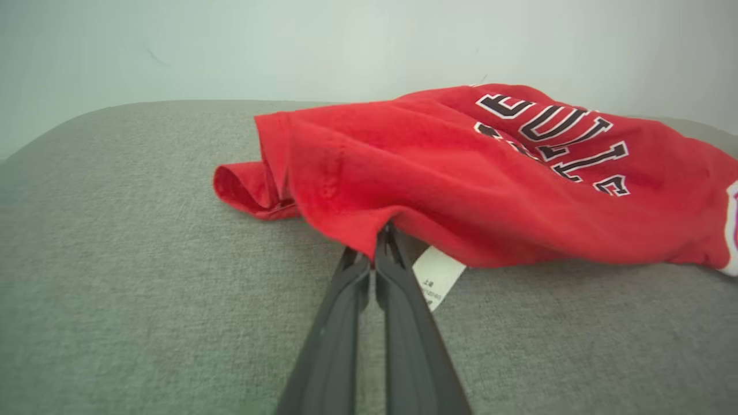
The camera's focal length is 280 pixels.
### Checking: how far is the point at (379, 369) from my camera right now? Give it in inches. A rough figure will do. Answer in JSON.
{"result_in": 5}

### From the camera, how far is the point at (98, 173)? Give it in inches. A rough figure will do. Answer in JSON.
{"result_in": 8}

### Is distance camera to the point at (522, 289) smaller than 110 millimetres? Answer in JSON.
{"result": false}

